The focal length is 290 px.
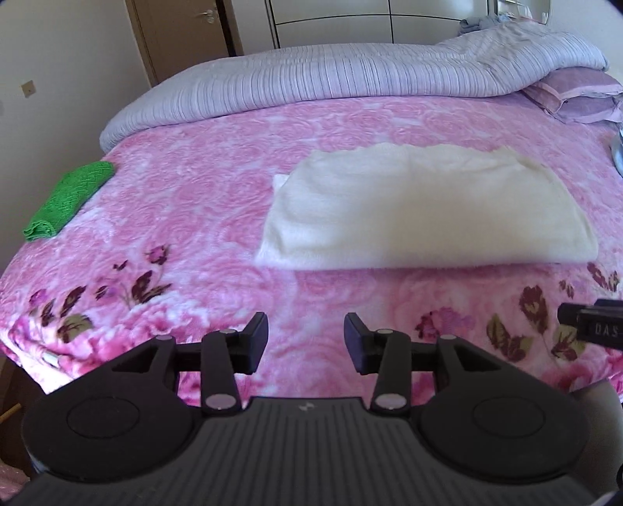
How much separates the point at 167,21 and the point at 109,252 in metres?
2.19

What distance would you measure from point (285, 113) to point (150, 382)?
0.80m

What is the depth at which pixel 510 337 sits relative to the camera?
22.6cm

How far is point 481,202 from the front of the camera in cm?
32.8

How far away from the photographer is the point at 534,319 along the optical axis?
23.0 centimetres

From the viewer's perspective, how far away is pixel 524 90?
716 millimetres

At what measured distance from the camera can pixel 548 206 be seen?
0.30 meters

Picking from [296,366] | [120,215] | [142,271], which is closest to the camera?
[296,366]

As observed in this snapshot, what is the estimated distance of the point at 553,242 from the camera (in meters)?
0.26

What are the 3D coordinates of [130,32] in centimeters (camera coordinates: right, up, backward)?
(-143.8, 178.5, -155.3)

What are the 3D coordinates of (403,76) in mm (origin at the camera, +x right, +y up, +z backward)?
(285, 501, -700)

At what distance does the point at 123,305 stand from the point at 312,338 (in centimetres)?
24.9

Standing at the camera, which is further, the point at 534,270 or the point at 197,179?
the point at 197,179

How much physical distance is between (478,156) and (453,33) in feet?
6.74

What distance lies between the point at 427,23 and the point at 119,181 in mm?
2263

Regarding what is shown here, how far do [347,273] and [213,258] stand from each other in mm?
173

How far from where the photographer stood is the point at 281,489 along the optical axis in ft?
0.12

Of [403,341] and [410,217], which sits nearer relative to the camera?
[403,341]

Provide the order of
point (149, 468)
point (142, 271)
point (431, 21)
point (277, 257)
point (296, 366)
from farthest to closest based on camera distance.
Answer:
point (431, 21)
point (142, 271)
point (277, 257)
point (296, 366)
point (149, 468)

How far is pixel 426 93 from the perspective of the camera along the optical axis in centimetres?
72.1

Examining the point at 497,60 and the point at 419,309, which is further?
the point at 497,60

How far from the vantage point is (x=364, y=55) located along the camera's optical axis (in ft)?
2.48

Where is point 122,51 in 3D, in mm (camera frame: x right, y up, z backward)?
(-1440, 1557, -1544)
